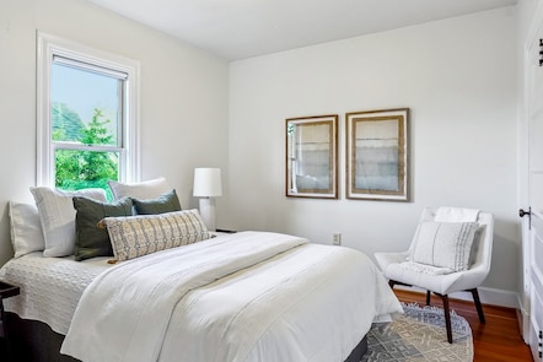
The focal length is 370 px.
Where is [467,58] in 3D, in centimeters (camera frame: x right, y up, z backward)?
(173, 111, -356)

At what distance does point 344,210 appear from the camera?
4100 millimetres

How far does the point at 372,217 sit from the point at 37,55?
132 inches

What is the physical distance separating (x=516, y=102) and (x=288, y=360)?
309cm

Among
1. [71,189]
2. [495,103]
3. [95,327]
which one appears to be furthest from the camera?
[495,103]

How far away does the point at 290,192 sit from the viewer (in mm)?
4415

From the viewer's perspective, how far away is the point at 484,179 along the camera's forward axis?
353 centimetres

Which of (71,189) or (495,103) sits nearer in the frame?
(71,189)

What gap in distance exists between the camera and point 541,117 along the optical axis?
7.72 ft

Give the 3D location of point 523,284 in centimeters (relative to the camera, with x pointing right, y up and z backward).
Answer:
(185, -76, -303)

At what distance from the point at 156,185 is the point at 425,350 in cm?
236

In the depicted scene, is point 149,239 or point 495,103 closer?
point 149,239

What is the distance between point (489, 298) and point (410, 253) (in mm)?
864

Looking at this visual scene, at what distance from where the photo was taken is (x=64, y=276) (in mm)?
1968

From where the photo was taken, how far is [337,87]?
412 cm

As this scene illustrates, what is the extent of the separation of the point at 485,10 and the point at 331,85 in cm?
147

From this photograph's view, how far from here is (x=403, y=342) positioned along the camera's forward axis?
8.78 feet

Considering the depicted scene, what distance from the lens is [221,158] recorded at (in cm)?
464

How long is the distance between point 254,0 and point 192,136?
1646mm

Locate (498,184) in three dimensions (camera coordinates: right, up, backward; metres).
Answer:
(1.93, -0.03, -3.48)

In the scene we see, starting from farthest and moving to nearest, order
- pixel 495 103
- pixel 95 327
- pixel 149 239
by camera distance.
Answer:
pixel 495 103 > pixel 149 239 > pixel 95 327

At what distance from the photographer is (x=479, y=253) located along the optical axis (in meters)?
3.09

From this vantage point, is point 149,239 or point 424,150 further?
point 424,150
